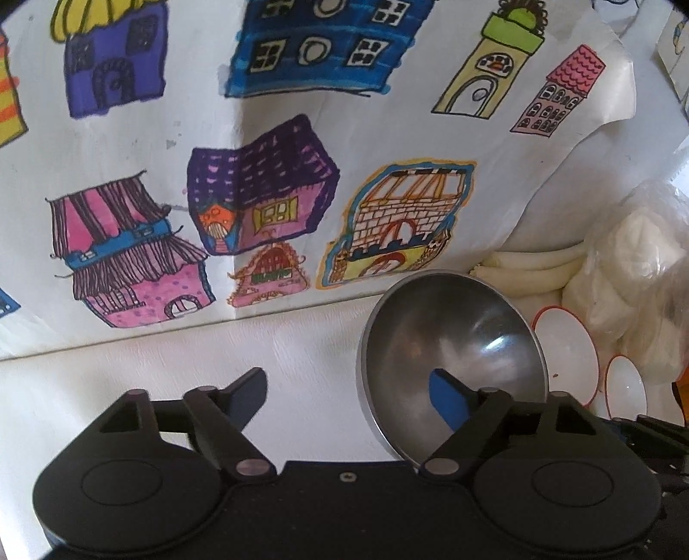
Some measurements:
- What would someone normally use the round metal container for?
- It is normally used for holding or mixing food.
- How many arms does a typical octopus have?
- Eight arms
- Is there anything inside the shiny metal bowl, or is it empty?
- The metal bowl is empty.
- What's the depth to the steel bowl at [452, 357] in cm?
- 19.9cm
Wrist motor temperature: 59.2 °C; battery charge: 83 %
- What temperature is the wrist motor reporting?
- 59.2 °C
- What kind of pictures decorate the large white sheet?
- Colorful hand-drawn houses
